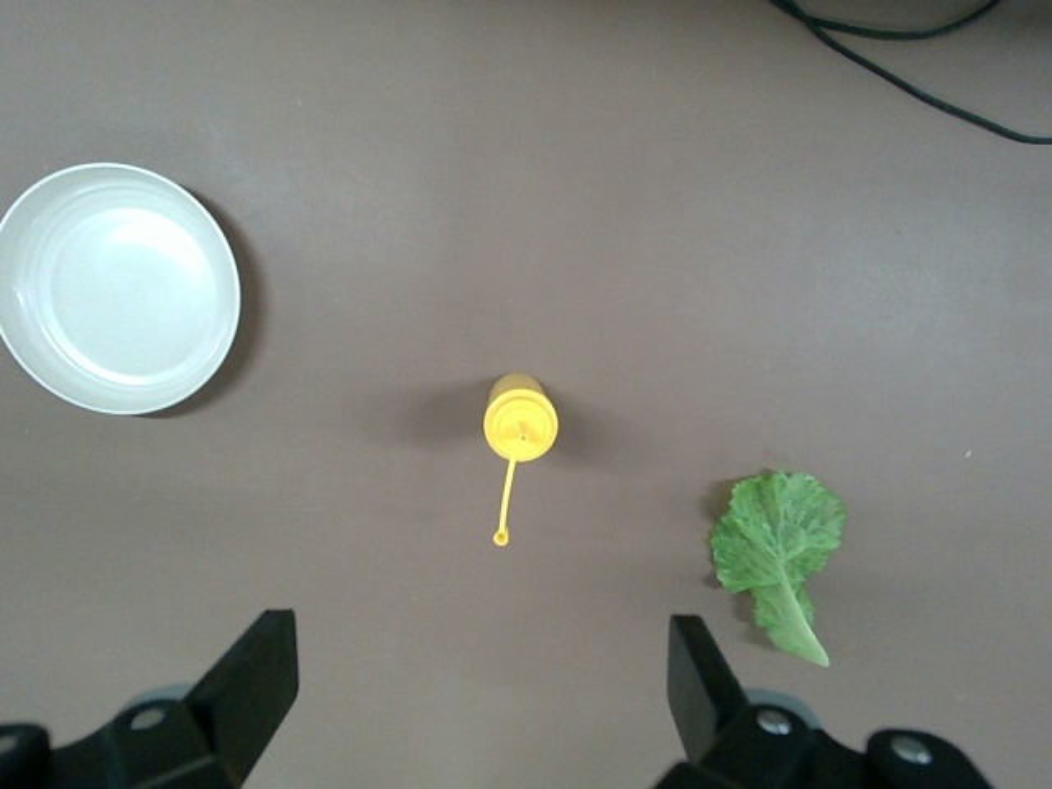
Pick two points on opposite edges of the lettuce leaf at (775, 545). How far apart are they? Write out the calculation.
True size: about 14.6 cm
Edges: (766, 635), (784, 472)
Size in the image = sqrt((784 - 766)^2 + (635 - 472)^2) = 164 px
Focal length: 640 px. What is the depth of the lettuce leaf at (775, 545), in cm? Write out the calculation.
Distance = focal length * true size / size in the image = 640 * 14.6 / 164 = 57.0 cm
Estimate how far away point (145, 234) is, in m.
0.519
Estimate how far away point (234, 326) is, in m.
0.517
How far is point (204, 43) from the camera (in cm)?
50.8
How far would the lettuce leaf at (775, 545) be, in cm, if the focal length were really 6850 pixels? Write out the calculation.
Distance = focal length * true size / size in the image = 6850 * 14.6 / 164 = 609.8 cm
